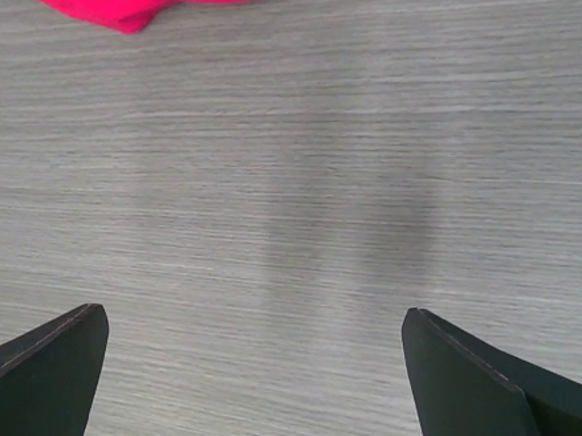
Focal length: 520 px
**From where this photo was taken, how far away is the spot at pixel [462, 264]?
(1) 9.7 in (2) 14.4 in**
(1)

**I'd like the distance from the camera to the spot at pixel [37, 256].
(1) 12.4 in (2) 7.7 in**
(1)

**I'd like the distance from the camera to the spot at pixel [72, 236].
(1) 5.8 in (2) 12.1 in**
(2)

